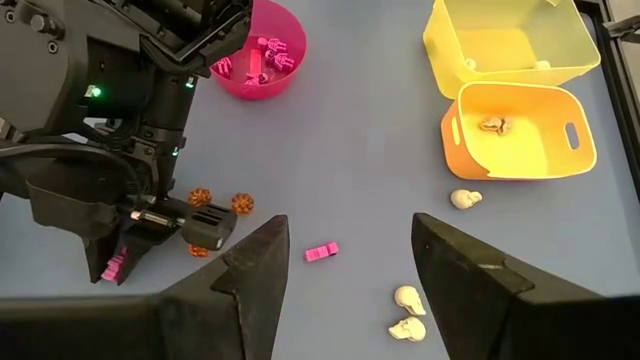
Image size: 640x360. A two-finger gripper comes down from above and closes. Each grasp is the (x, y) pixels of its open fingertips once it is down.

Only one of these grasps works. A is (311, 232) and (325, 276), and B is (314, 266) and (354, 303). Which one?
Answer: A

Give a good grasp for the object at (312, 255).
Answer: [[316, 237], [325, 269]]

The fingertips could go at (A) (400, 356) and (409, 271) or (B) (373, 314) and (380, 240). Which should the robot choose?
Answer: A

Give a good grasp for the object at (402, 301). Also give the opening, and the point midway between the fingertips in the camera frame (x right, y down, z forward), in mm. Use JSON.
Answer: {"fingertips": [[394, 278], [418, 348]], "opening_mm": 69, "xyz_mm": [88, 133, 321]}

